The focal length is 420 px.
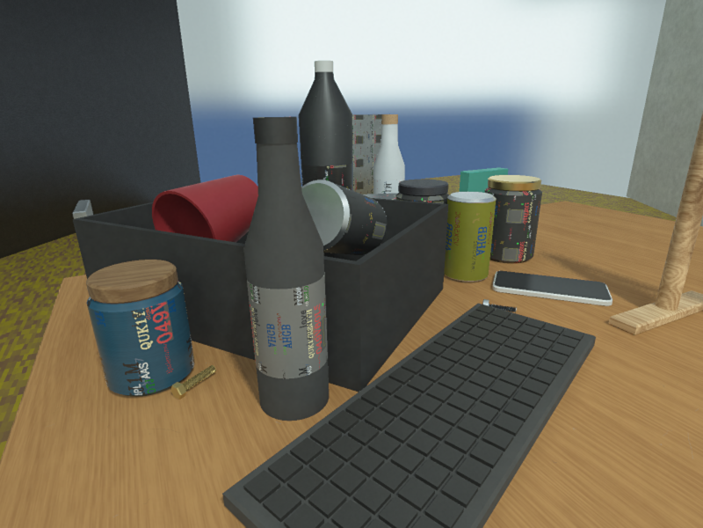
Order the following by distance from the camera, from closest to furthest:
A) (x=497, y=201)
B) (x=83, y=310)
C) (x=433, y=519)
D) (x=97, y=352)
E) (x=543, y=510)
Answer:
(x=433, y=519)
(x=543, y=510)
(x=97, y=352)
(x=83, y=310)
(x=497, y=201)

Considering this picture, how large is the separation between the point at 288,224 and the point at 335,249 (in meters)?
0.15

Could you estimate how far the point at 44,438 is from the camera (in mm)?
325

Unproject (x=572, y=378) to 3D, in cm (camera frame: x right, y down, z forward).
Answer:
(19.8, 10.3, 37.8)

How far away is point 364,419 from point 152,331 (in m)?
0.19

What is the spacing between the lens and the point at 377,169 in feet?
2.59

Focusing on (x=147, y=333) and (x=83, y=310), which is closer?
(x=147, y=333)

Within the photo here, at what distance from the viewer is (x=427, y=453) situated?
11.15 inches

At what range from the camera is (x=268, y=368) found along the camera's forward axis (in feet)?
1.07

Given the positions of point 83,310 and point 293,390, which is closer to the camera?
point 293,390

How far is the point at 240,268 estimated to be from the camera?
395mm

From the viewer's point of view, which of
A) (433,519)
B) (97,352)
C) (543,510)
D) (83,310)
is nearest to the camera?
(433,519)

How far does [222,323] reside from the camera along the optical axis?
0.43m

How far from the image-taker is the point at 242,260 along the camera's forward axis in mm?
390

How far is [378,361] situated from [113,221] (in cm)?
38.6

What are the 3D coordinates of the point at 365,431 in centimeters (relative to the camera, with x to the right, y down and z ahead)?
(1.0, 12.0, 30.3)

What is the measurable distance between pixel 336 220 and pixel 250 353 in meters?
0.16

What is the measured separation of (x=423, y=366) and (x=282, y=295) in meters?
0.15

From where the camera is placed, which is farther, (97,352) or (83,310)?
(83,310)

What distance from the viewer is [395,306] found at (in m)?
0.42

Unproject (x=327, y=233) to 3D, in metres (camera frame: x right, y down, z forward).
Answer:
(-0.024, -0.031, 0.425)

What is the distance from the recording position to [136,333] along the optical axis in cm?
34.7

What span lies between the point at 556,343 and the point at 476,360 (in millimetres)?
91
